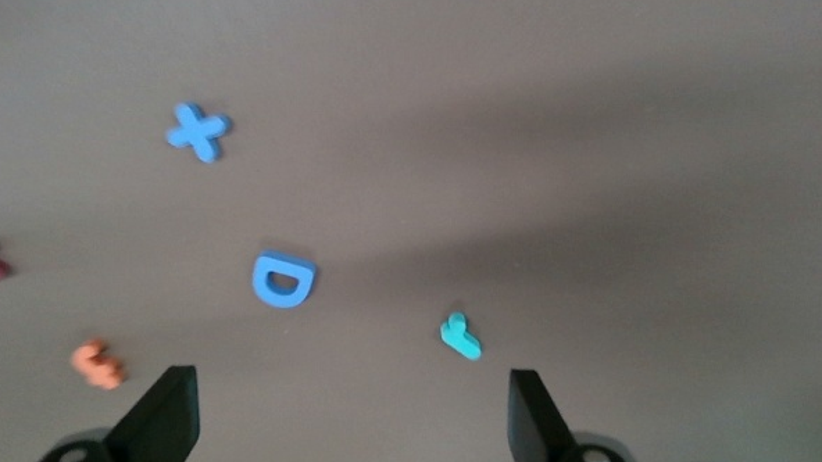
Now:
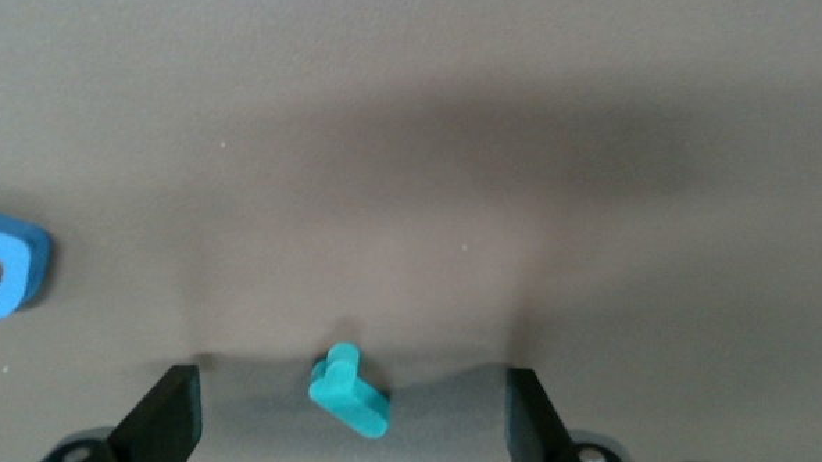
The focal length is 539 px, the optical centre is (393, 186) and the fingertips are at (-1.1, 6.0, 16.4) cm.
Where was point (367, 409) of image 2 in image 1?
[470, 345]
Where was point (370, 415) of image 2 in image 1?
[472, 347]
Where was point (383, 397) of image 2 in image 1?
[479, 338]
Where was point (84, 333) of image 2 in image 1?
[330, 311]
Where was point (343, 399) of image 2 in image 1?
[459, 340]
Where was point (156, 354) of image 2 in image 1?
[366, 320]
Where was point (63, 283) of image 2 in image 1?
[323, 286]
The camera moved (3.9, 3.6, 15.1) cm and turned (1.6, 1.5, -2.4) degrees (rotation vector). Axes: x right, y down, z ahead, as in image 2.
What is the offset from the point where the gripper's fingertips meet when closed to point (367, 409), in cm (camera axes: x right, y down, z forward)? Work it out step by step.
In image 1: (470, 345)
Lens distortion: small
Without the rotation = (470, 345) rotated by (-1.6, -1.5, 2.4) degrees = (449, 364)
Disparity in x = 449 - 367 = 82 px
Pixels from centre = 449 - 393 = 56 px
Depth = (focal length · move right - pixels from centre · move ahead) / disparity = (539 · 3.9 - 56 · 15.1) / 82 = (2102.1 - 845.6) / 82 = 1256.5 / 82 = 15.3 cm
Right of the camera = (x - centre x) · depth / focal length = (367 - 393) · 15.3 / 539 = -0.7 cm
Down from the camera = (y - centre y) · depth / focal length = (409 - 186) · 15.3 / 539 = 6.3 cm
Offset = (right, down, depth) - fingertips = (-0.7, 6.3, 15.3) - (-1.1, 6.0, 16.4) = (0.4, 0.3, -1.1) cm
Between the fingers? yes
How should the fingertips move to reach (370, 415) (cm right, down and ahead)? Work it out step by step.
In image 1: (472, 347)
Lens distortion: small
Without the rotation = (472, 347) rotated by (-1.6, -1.5, 2.4) degrees = (451, 366)
Disparity in x = 451 - 370 = 81 px
Pixels from centre = 451 - 393 = 58 px
Depth = (focal length · move right - pixels from centre · move ahead) / disparity = (539 · 3.9 - 58 · 15.1) / 81 = (2102.1 - 875.8) / 81 = 1226.3 / 81 = 15.1 cm
Right of the camera = (x - centre x) · depth / focal length = (370 - 393) · 15.1 / 539 = -0.6 cm
Down from the camera = (y - centre y) · depth / focal length = (415 - 186) · 15.1 / 539 = 6.4 cm
Offset = (right, down, depth) - fingertips = (-0.6, 6.4, 15.1) - (-1.1, 6.0, 16.4) = (0.5, 0.4, -1.3) cm
Between the fingers? yes
